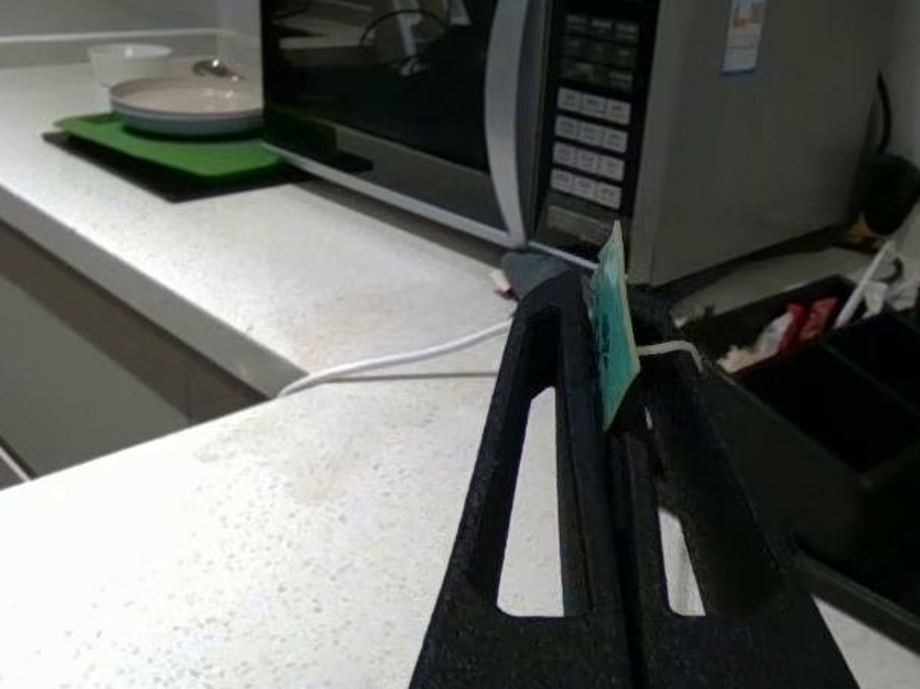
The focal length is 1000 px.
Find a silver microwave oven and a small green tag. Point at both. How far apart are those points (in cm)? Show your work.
Silver microwave oven: pixel (560, 64), depth ≈ 68.8 cm
Small green tag: pixel (615, 391), depth ≈ 10.6 cm
Gap across the image ≈ 21.4 cm
Depth gap = 68.8 - 10.6 = 58.2 cm
Total distance = sqrt(gap across the image^2 + depth gap^2) = sqrt(21.4^2 + 58.2^2) = 62.0 cm
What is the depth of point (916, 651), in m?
0.424
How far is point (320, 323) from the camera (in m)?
0.693
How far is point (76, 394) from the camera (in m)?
1.015
